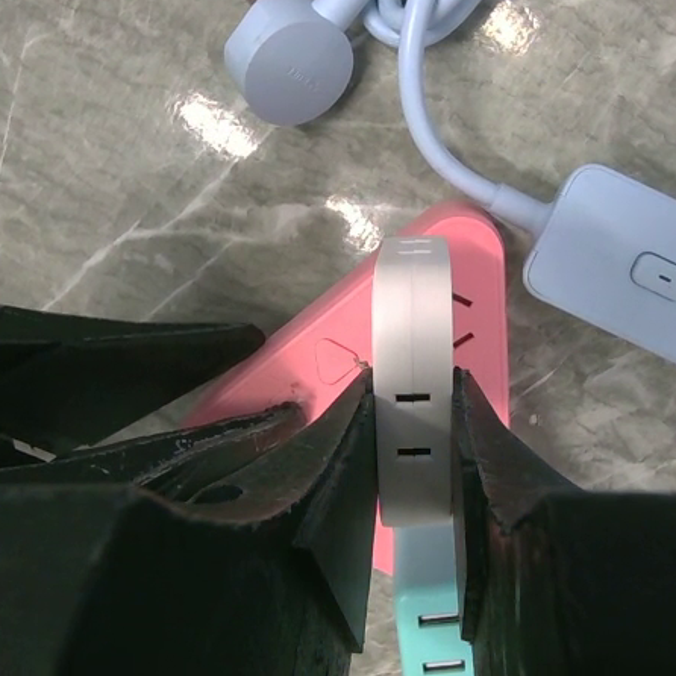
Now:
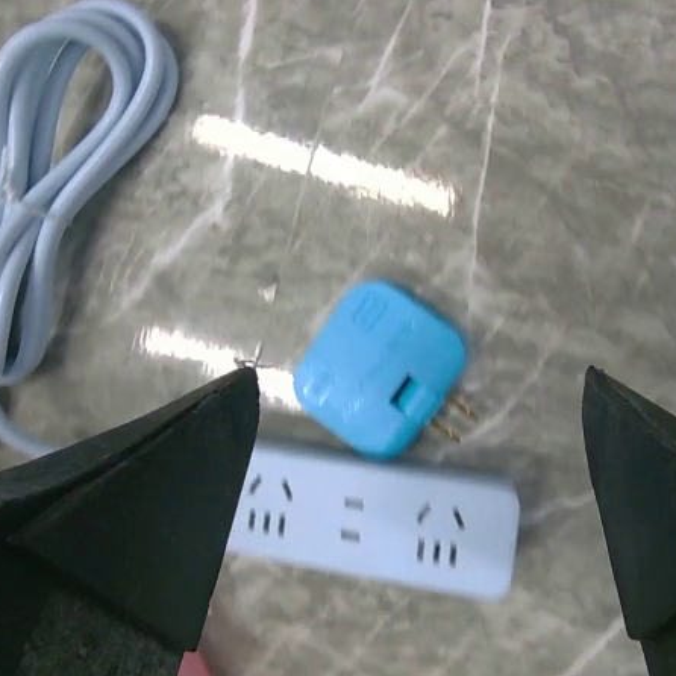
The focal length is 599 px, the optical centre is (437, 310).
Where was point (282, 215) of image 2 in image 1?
out of view
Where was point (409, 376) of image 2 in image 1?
out of view
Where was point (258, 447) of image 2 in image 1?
out of view
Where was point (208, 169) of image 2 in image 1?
out of view
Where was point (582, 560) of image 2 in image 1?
out of view
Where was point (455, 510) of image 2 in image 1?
out of view
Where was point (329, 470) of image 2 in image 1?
out of view
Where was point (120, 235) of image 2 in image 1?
out of view
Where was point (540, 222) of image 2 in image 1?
out of view
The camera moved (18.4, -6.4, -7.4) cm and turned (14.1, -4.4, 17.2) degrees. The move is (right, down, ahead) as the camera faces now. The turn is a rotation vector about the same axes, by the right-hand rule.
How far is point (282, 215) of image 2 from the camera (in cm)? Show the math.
In image 1: out of view, so can't triangulate
Depth by eye ≈ 25.7 cm
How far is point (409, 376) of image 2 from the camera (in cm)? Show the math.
In image 1: out of view, so can't triangulate
Depth by eye ≈ 24.1 cm
